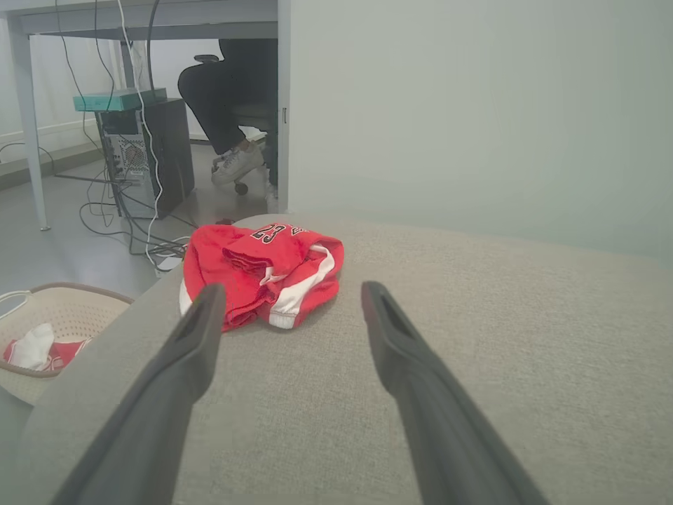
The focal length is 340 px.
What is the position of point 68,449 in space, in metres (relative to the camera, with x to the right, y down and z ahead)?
(-0.193, 0.142, 0.220)

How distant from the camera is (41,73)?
2.033 meters

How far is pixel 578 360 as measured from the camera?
0.306 m

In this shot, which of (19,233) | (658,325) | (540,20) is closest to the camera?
(658,325)

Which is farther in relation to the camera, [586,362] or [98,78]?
[98,78]

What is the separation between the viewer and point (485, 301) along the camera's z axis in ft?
1.223

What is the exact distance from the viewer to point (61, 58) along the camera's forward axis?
7.040 ft

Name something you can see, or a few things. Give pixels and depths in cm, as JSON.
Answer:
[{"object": "computer tower", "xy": [145, 153], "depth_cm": 130.4}, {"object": "garment", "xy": [261, 274], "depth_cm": 33.4}]

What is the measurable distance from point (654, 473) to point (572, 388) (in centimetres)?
6.9

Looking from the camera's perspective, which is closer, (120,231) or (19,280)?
(19,280)

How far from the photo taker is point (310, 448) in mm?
232

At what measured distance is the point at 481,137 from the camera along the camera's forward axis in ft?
2.585

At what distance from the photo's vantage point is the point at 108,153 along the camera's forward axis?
4.302 feet

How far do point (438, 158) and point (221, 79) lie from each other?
3.960 ft

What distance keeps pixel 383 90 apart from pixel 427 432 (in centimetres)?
82.5

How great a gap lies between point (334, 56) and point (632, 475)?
818 millimetres

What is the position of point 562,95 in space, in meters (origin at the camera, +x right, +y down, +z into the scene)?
(0.442, -0.307, 0.727)

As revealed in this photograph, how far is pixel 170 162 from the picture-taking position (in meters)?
1.532
